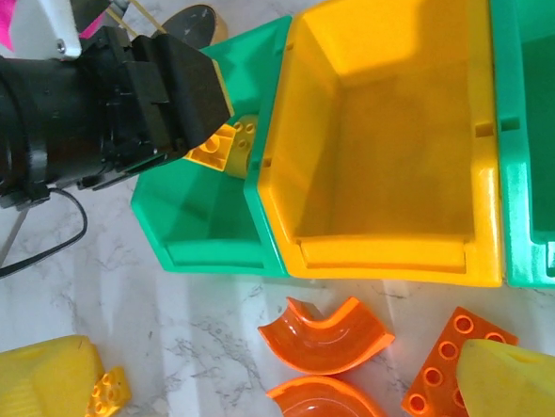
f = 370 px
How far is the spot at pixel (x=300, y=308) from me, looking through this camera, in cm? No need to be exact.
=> 25 cm
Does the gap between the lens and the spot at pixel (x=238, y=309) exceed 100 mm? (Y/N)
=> Y
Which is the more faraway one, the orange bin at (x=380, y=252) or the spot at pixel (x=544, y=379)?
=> the orange bin at (x=380, y=252)
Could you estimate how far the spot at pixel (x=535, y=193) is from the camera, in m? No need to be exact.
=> 0.21 m
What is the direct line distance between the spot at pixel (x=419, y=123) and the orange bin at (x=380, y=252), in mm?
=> 111 mm
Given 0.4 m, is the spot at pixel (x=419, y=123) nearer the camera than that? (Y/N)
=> Y
